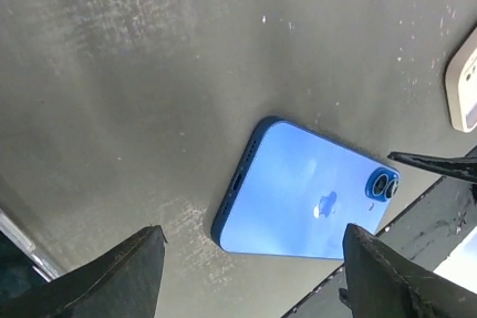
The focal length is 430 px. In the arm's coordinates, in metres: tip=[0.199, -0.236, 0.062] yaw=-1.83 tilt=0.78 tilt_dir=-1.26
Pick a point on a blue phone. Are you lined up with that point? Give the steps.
Blue phone: at (299, 185)
Where the gripper would land if lowered straight down: (174, 183)
Error right in the image: about 0.070 m
Error up in the image: about -0.024 m
Image right, in the arm's axes = (cos(yaw), sin(yaw)) = (cos(-1.83), sin(-1.83)) = (-0.256, -0.967)
Image up, in the arm's axes = (-sin(yaw), cos(yaw)) = (0.967, -0.256)
Move = error right * image right + error up * image up = 0.070 * (-0.256, -0.967) + (-0.024) * (0.967, -0.256) = (-0.041, -0.062) m
Goal = tip + move = (0.199, -0.236) + (-0.041, -0.062) = (0.158, -0.298) m
Length of the move = sqrt((-0.041)^2 + (-0.062)^2) = 0.074 m
Lined up (within 0.02 m)? 0.074 >= 0.02, so no
